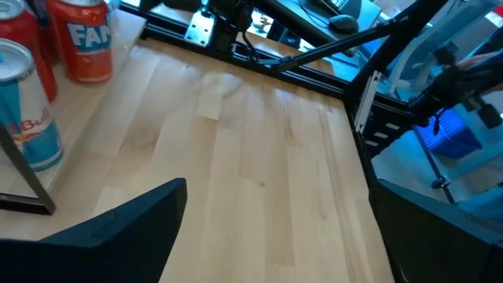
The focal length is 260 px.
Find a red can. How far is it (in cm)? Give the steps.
Position in the image: (79, 16)
Endpoints: (58, 43), (111, 36)
Apparent span = √((111 - 58)² + (43 - 36)²) = 53 px
True span ≈ 6.4 cm
Distance from the camera = focal length × true span / apparent span = 260 × 6.4 / 53 = 31.4 cm
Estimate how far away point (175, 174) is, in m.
0.388
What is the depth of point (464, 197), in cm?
205.9
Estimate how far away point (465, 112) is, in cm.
210.6
